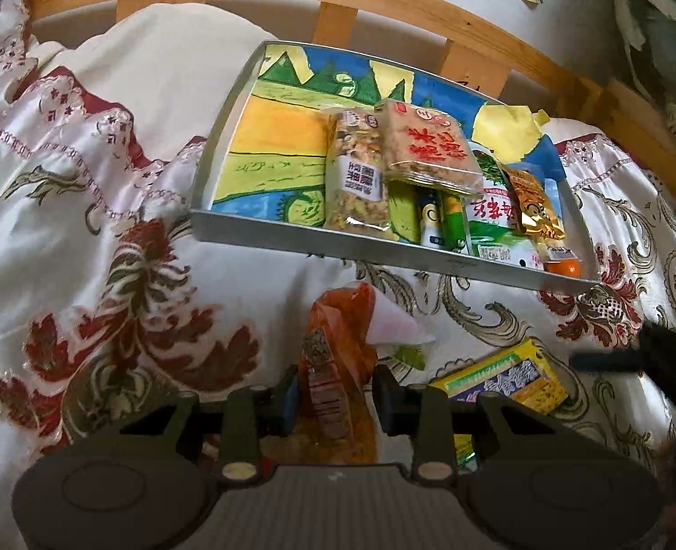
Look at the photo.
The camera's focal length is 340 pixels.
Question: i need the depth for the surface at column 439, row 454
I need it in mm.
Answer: It's 62 millimeters away.

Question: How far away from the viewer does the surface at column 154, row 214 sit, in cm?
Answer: It's 18.9 centimeters away.

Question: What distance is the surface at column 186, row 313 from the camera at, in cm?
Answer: Roughly 17.0 centimeters from the viewpoint.

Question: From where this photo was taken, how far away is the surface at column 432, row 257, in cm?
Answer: 21.8 centimeters or so.

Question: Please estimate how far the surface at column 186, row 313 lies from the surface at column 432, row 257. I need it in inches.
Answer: My estimate is 6.2 inches.

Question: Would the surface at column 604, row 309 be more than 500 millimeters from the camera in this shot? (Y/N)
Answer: N

